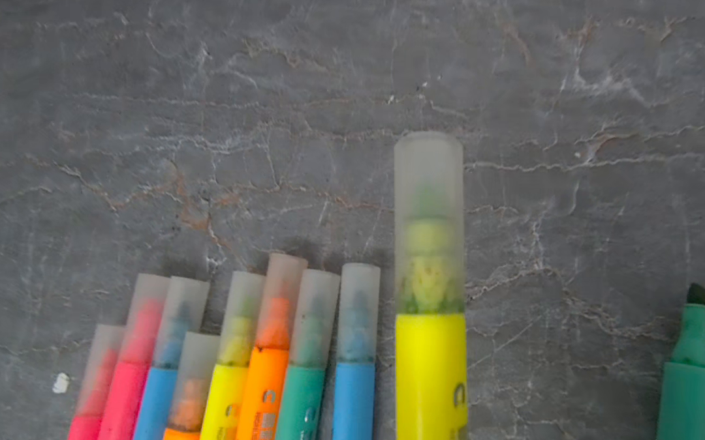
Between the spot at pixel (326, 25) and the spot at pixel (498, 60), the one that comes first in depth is the spot at pixel (498, 60).
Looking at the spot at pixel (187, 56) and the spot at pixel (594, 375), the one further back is the spot at pixel (187, 56).
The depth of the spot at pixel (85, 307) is twenty-three centimetres.
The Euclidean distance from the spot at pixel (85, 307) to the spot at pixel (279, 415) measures twelve centimetres.
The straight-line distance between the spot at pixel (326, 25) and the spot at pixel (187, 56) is eight centimetres.
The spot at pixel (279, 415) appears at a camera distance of seventeen centimetres.
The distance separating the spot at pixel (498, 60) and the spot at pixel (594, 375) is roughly thirteen centimetres.
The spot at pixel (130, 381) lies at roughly nineteen centimetres from the camera.
